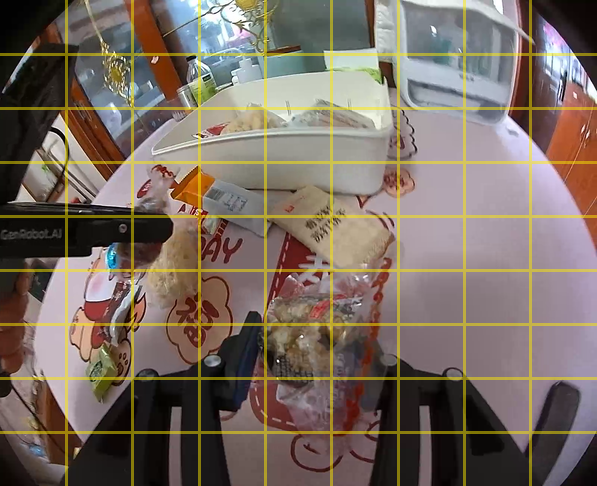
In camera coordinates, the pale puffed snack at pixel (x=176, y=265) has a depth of 20.1 cm.
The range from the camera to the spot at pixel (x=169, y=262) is 20.5 cm.
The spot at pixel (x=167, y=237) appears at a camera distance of 12.8 cm.
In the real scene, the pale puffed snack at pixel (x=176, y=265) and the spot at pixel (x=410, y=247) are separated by 22.7 cm, point to point.
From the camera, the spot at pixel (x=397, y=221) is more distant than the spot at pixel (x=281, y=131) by 3.1 cm.
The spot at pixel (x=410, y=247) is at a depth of 19.9 cm.
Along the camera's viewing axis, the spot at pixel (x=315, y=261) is 20.9 cm out.
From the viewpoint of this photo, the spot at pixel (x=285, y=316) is 10.4 cm away.
